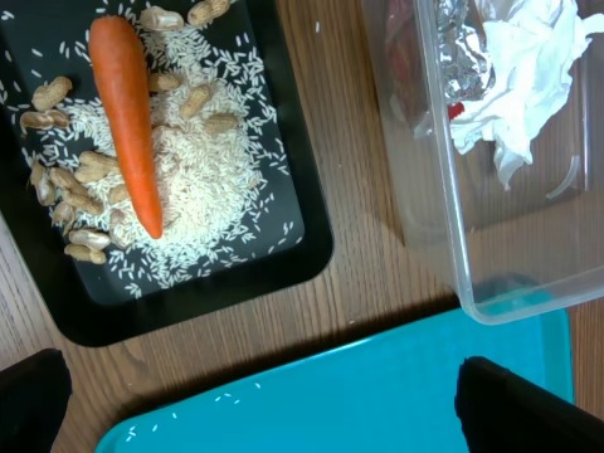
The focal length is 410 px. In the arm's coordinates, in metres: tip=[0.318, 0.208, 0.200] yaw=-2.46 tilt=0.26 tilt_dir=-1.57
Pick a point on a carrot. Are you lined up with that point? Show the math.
Carrot: pixel (116, 48)
Where the gripper would land: (216, 204)
Offset right in the image ≈ -0.055 m
Offset up in the image ≈ 0.095 m
Image right, in the arm's axes = (cos(yaw), sin(yaw)) = (cos(-2.46), sin(-2.46)) = (-0.777, -0.630)
Image up, in the arm's axes = (-sin(yaw), cos(yaw)) = (0.630, -0.777)
Move = offset right × image right + offset up × image up = -0.055 × (-0.777, -0.630) + 0.095 × (0.630, -0.777) = (0.103, -0.039) m
New position = tip + move = (0.318, 0.208) + (0.103, -0.039) = (0.421, 0.169) m
Length of the move = √(0.103² + (-0.039)²) = 0.110 m
Lined up (within 0.02 m)? 0.110 ≥ 0.02, so no
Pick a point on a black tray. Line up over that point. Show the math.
Black tray: pixel (100, 318)
Where the gripper would land: (216, 204)
Offset right in the image ≈ -0.084 m
Offset up in the image ≈ -0.081 m
Image right, in the arm's axes = (cos(yaw), sin(yaw)) = (cos(-2.46), sin(-2.46)) = (-0.777, -0.630)
Image up, in the arm's axes = (-sin(yaw), cos(yaw)) = (0.630, -0.777)
Move = offset right × image right + offset up × image up = -0.084 × (-0.777, -0.630) + (-0.081) × (0.630, -0.777) = (0.014, 0.116) m
New position = tip + move = (0.318, 0.208) + (0.014, 0.116) = (0.332, 0.324) m
Length of the move = √(0.014² + 0.116²) = 0.117 m
Lined up before moving (within 0.02 m)? 0.117 ≥ 0.02, so no
